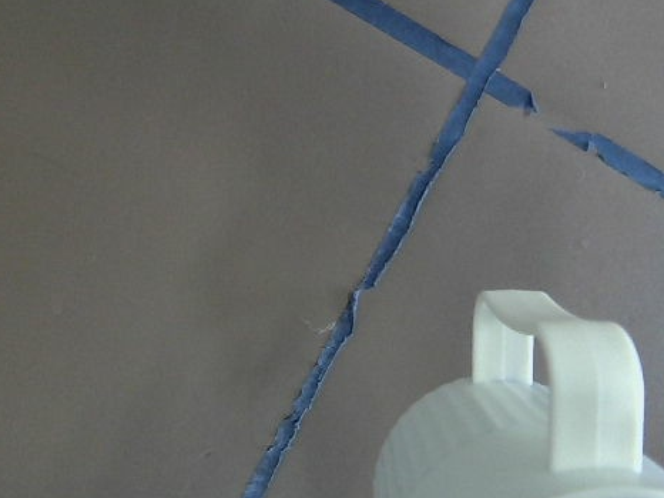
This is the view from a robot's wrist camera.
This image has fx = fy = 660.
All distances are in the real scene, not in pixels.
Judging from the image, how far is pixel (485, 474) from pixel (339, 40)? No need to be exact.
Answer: 20 cm.
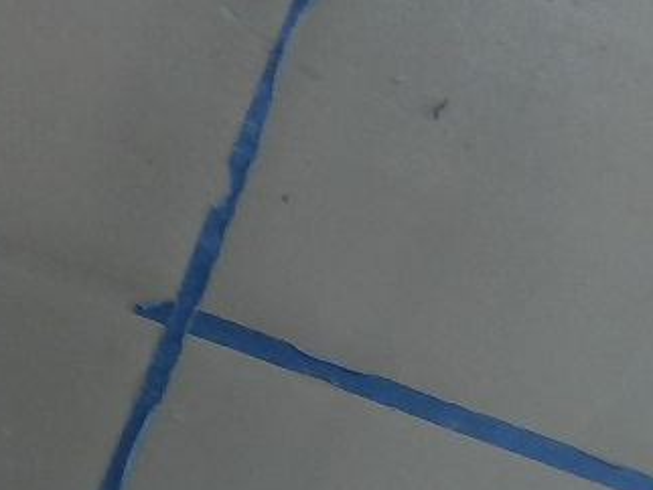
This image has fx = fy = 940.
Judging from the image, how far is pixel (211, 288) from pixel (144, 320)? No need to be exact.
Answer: 3 cm.
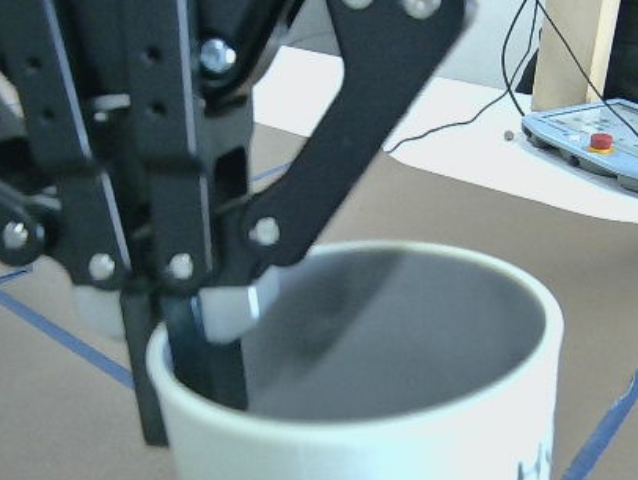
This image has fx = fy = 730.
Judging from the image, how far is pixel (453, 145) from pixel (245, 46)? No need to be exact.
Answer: 100 cm.
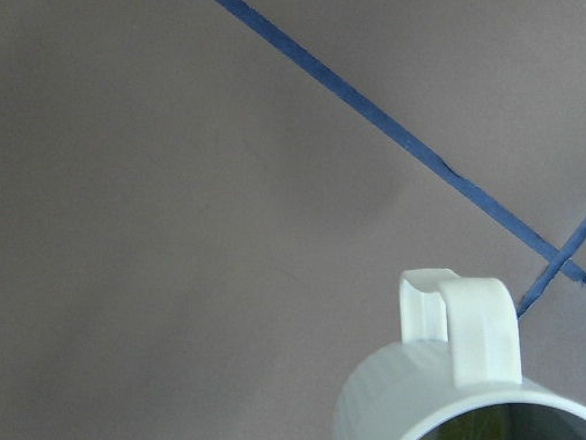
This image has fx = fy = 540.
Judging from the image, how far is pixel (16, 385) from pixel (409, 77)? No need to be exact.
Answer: 32 cm.
